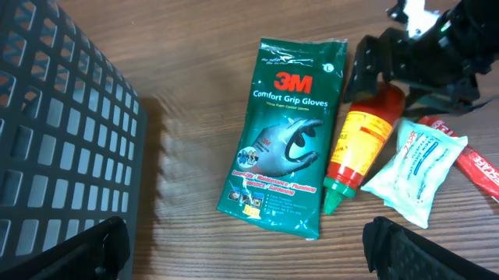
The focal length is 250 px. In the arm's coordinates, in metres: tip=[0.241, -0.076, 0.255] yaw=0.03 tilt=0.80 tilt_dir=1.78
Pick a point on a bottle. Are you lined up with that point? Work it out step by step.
Bottle: pixel (375, 113)
Where the gripper would land if it went straight down: (283, 228)
Error right in the image ≈ 0.116 m
Error up in the image ≈ 0.132 m
Image right, in the arm's axes = (cos(yaw), sin(yaw)) = (cos(0.03), sin(0.03)) = (1.000, 0.030)
Image up, in the arm's axes = (-sin(yaw), cos(yaw)) = (-0.030, 1.000)
Move = error right × image right + error up × image up = 0.116 × (1.000, 0.030) + 0.132 × (-0.030, 1.000) = (0.112, 0.135) m
Goal = tip + move = (0.241, -0.076) + (0.112, 0.135) = (0.353, 0.059) m
Distance to move = √(0.112² + 0.135²) = 0.175 m
Lined up (within 0.02 m)? 0.175 ≥ 0.02, so no
